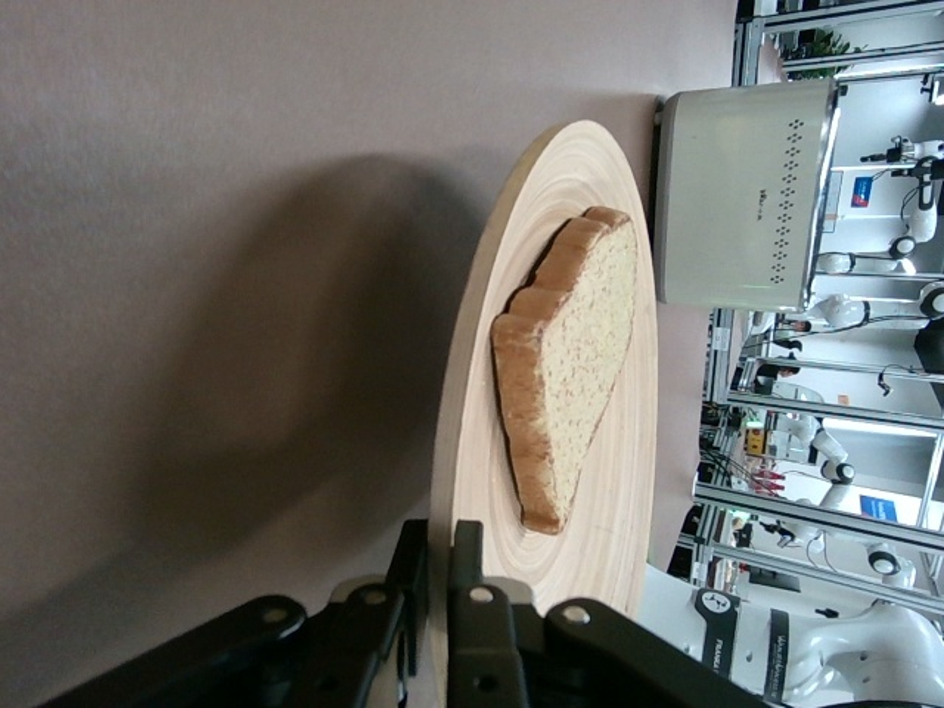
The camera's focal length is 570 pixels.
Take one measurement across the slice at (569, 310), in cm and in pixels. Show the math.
Actual span ≈ 13.0 cm
Endpoints: (511, 474), (606, 208)
Span in pixels = √((606 − 511)² + (474 − 208)²) = 282 px
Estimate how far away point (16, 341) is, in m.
0.13
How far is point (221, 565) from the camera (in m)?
0.19
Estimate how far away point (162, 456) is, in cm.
16.8
